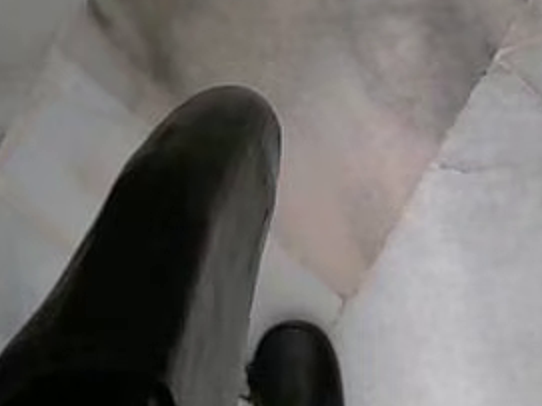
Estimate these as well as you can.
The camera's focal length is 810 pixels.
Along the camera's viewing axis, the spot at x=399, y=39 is 62.2 centimeters out.
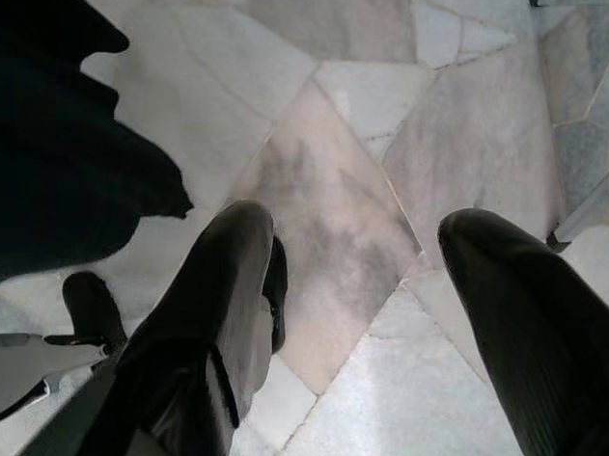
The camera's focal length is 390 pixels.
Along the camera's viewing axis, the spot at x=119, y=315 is 63.2 centimeters out.
